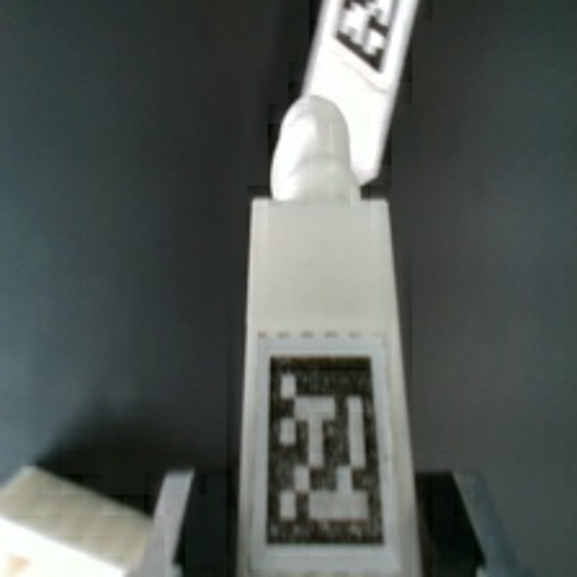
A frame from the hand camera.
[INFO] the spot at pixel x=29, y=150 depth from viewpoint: 177 millimetres
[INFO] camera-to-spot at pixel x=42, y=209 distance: 178 millimetres
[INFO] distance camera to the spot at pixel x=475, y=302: 188 millimetres
